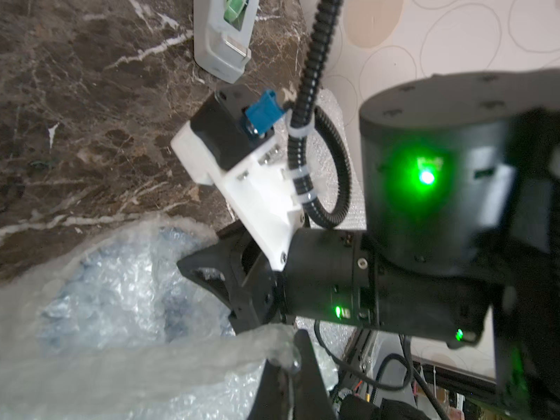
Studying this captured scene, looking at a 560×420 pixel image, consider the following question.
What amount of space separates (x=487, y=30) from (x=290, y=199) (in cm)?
43.4

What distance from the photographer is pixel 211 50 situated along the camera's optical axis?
248 mm

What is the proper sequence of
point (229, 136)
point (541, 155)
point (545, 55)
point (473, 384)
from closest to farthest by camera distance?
point (541, 155)
point (229, 136)
point (545, 55)
point (473, 384)

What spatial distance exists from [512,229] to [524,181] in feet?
0.057

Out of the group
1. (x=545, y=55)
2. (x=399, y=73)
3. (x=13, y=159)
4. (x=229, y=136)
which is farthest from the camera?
(x=399, y=73)

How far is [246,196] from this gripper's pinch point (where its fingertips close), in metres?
0.071

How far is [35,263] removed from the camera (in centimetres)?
16.5

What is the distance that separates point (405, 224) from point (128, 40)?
26.8 centimetres

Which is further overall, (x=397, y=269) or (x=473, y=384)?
(x=473, y=384)

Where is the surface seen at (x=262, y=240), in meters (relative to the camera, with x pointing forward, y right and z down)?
(0.133, -0.010, 0.016)

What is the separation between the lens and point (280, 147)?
0.134 m

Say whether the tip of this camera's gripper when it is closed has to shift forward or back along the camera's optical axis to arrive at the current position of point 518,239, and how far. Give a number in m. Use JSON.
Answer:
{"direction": "back", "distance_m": 0.017}

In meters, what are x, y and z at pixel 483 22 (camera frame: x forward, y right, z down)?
(0.335, 0.301, -0.259)

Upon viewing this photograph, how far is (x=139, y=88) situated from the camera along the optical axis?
0.718ft

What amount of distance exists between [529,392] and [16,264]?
275 mm

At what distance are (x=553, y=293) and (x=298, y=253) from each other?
105 mm

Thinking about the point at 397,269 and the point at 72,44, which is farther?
the point at 72,44

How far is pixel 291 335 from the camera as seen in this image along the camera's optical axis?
88 millimetres

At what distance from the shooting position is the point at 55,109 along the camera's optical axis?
178 millimetres

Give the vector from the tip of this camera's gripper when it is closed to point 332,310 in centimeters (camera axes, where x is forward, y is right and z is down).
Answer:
(3.8, 2.6, 0.3)

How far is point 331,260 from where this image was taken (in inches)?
5.25

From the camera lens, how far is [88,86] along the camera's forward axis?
0.193 meters

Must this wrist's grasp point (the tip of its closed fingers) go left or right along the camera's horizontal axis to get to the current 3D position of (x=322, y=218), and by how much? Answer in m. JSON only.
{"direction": "right", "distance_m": 0.023}

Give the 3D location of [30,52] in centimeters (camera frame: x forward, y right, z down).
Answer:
(17.1, -17.4, -10.3)

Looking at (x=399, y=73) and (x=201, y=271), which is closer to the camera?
(x=201, y=271)

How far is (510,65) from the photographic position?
13.18 inches

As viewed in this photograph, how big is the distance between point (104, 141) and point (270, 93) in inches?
6.38
